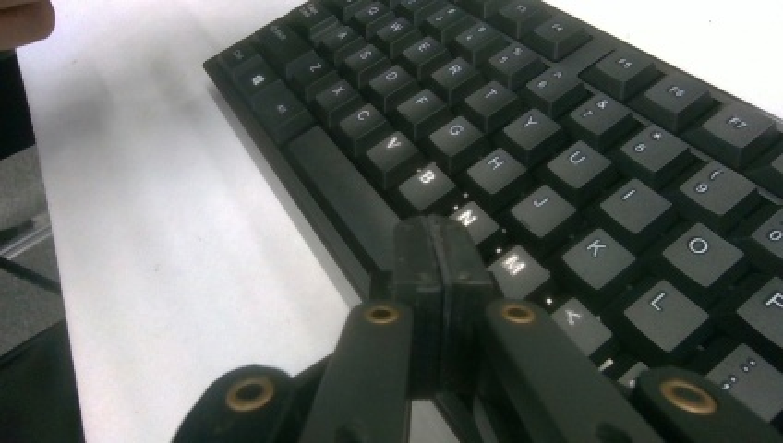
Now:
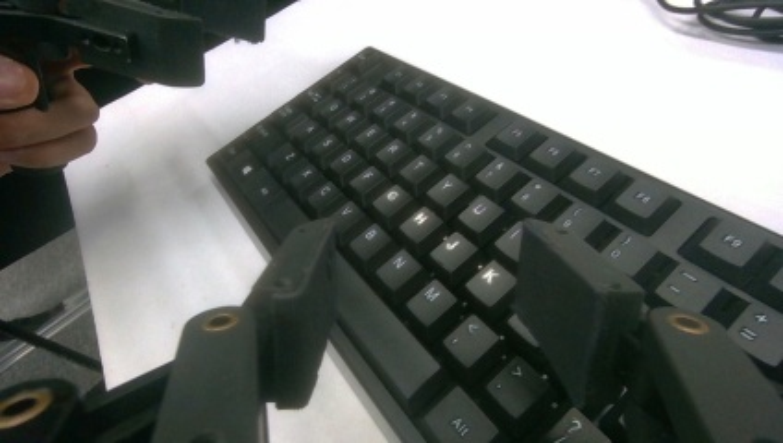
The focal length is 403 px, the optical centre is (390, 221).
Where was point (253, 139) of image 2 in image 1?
[267, 42]
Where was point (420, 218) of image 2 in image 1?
[494, 163]
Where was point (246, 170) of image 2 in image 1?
[256, 81]
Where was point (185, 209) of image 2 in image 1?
[174, 124]
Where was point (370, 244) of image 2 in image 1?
[426, 190]
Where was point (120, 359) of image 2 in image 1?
[89, 304]
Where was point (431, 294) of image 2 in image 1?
[514, 263]
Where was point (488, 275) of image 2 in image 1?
[593, 247]
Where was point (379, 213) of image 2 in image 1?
[438, 150]
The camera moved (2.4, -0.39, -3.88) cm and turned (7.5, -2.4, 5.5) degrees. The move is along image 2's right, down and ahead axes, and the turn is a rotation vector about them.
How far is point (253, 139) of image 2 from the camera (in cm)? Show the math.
Same point in image 1: (267, 42)
Lens distortion: small
Corrected for the turn = (267, 42) rotated by (-7.5, 2.4, -5.5) degrees = (277, 115)
Shift in x = 277 - 253 = 24 px
Pixels from centre = 277 - 390 = -113 px
Depth = (focal length × move right - pixels from centre × move ahead) / shift = (403 × 2.4 - (-113) × (-3.88)) / 24 = (967.2 - 438.44) / 24 = 528.76 / 24 = 22.0 cm
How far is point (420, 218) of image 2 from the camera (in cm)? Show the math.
Same point in image 1: (494, 163)
Lens distortion: small
Corrected for the turn = (494, 163) rotated by (-7.5, 2.4, -5.5) degrees = (507, 205)
Shift in x = 507 - 420 = 87 px
Pixels from centre = 507 - 390 = 117 px
Depth = (focal length × move right - pixels from centre × move ahead) / shift = (403 × 2.4 - 117 × (-3.88)) / 87 = (967.2 - (-453.96)) / 87 = 1421.16 / 87 = 16.3 cm
